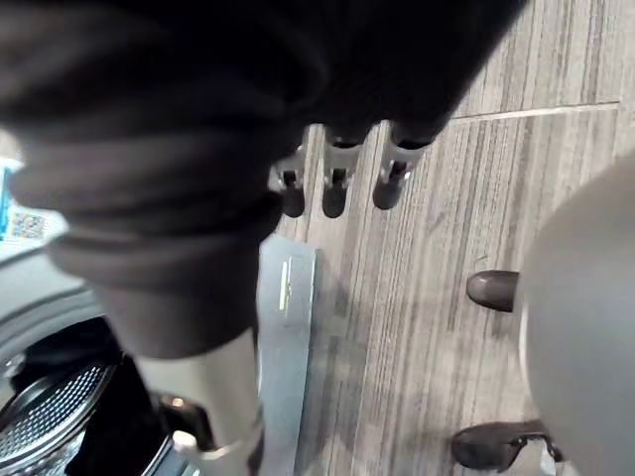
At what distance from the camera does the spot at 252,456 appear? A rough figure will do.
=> 8 cm
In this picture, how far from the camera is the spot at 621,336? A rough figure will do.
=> 17 cm
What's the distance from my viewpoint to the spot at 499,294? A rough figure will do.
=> 50 cm
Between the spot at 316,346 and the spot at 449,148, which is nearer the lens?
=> the spot at 449,148
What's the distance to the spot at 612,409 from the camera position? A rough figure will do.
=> 17 cm
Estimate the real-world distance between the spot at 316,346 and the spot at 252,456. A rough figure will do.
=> 65 cm
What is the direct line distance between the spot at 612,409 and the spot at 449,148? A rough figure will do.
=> 51 cm
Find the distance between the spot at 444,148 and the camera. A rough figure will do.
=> 58 cm
